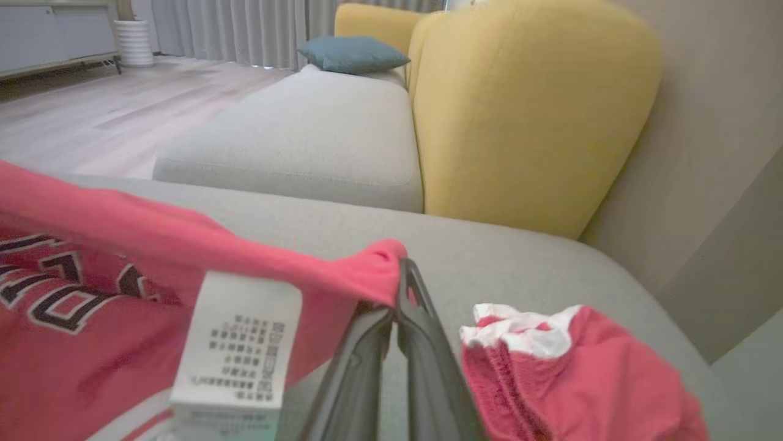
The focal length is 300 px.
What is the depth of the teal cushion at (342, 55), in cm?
159.4
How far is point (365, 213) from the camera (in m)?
0.43
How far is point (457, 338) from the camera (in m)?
0.27
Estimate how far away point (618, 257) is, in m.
0.52
